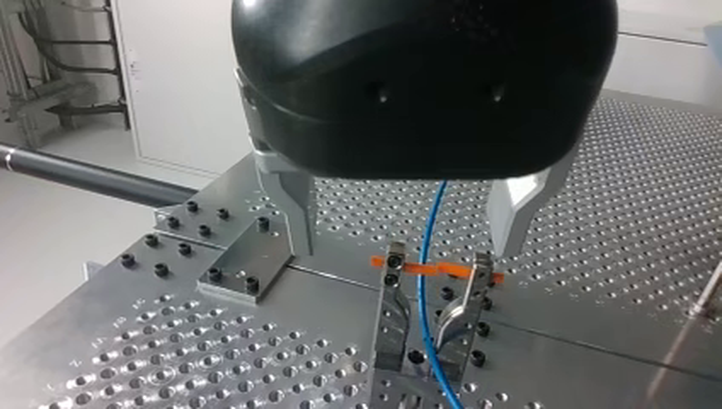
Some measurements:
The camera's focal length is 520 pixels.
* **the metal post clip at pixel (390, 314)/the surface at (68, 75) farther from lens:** the surface at (68, 75)
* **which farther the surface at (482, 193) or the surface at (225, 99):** the surface at (225, 99)
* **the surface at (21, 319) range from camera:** 132.2 cm
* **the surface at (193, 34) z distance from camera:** 165.6 cm
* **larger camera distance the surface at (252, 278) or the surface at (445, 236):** the surface at (445, 236)
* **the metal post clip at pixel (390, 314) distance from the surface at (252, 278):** 23.8 cm
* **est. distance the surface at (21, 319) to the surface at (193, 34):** 96.5 cm
